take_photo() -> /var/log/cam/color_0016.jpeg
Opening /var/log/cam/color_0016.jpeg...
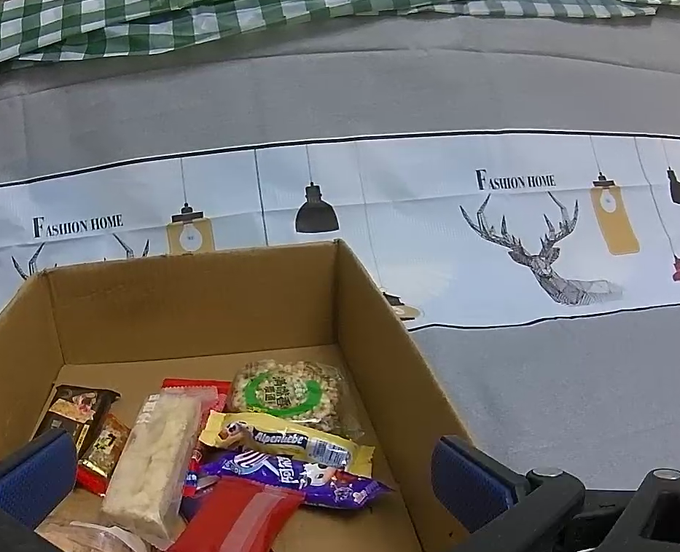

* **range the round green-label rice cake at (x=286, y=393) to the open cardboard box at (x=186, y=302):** 142 mm
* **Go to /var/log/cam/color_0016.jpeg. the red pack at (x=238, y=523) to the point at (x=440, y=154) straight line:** 624 mm
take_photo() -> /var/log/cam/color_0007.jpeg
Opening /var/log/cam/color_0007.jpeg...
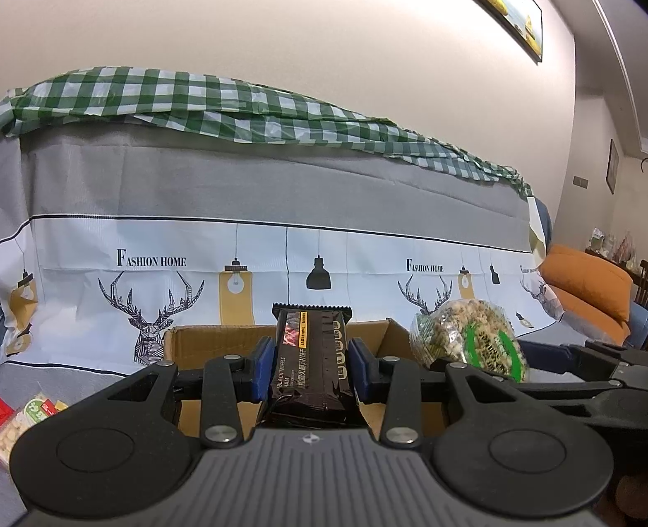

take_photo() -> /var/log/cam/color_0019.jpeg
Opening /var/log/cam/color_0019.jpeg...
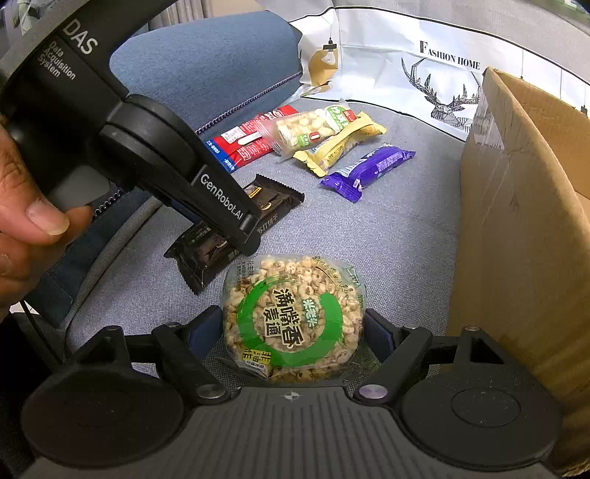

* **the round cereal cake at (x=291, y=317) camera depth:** 116 mm
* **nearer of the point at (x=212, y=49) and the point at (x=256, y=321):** The point at (x=256, y=321)
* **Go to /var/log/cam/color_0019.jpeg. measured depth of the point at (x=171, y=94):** 258 mm
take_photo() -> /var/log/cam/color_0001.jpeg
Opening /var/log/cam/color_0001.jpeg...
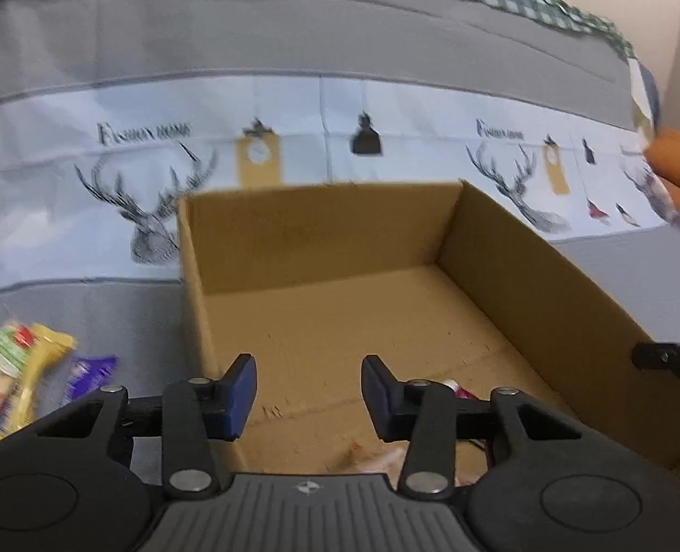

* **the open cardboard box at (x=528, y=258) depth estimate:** 326 mm
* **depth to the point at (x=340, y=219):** 348 mm
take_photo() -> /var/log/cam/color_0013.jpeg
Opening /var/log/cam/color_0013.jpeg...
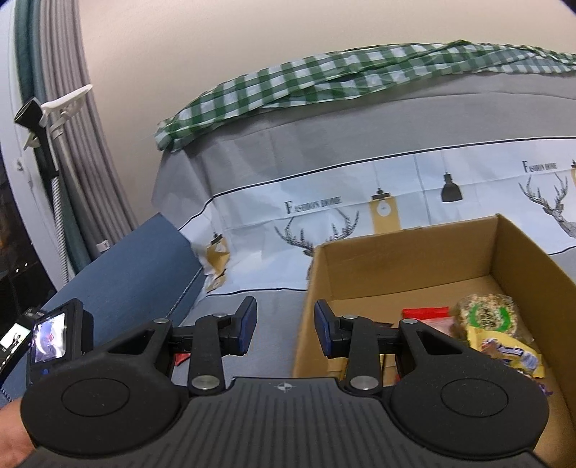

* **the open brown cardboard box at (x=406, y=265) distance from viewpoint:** 352 mm
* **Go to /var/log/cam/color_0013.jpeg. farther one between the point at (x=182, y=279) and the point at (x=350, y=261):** The point at (x=182, y=279)
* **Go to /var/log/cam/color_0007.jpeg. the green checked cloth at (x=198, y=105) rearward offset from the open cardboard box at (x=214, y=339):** 168 mm
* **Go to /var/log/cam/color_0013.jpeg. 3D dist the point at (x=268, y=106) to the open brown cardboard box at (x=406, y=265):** 445 mm
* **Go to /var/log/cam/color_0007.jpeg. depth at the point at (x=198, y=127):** 454 mm
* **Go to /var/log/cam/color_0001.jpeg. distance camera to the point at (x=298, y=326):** 333 mm
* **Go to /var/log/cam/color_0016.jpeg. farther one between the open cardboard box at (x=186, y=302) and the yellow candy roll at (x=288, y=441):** The open cardboard box
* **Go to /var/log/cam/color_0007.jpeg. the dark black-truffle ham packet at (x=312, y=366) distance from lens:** 118 mm
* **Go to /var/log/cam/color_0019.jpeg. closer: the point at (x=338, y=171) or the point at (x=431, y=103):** The point at (x=338, y=171)
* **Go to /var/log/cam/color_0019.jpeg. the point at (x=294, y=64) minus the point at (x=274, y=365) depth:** 320 mm
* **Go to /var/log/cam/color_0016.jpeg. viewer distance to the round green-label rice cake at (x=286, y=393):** 386 mm
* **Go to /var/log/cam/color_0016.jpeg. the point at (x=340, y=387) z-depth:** 427 mm
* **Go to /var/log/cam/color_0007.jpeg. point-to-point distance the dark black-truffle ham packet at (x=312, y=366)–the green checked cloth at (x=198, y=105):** 502 mm
